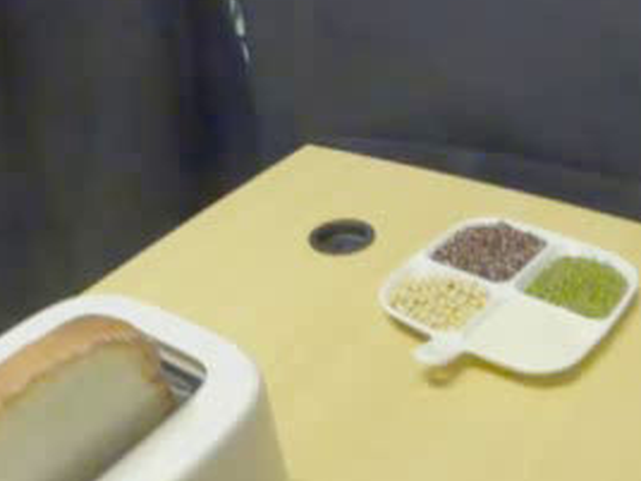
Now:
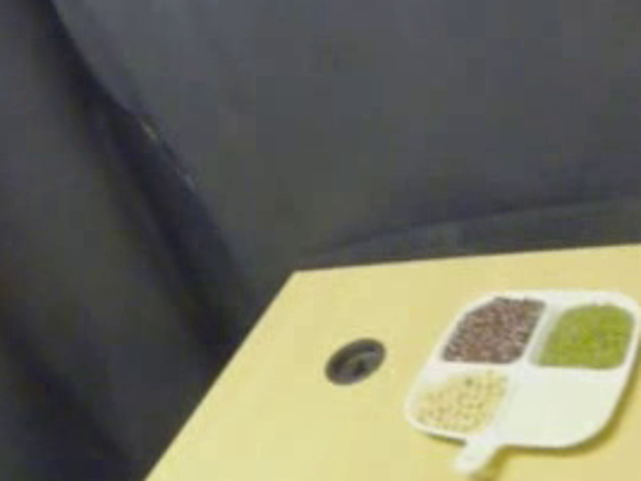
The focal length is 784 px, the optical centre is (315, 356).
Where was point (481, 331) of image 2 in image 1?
[478, 246]
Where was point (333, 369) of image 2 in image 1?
[317, 237]
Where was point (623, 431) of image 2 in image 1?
[586, 378]
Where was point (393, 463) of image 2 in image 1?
[350, 336]
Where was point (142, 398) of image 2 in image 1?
[115, 207]
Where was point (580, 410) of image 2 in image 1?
[551, 345]
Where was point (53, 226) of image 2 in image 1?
[95, 31]
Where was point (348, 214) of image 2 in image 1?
[382, 109]
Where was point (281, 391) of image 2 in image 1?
[257, 241]
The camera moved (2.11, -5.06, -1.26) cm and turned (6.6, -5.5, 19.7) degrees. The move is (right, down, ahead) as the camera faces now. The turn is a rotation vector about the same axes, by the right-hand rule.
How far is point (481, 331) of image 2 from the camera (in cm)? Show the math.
Same point in image 1: (478, 246)
Lens distortion: too large to triangulate
Depth ≈ 58.9 cm
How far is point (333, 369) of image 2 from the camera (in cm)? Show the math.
Same point in image 1: (317, 237)
Lens distortion: too large to triangulate
Depth ≈ 66.1 cm
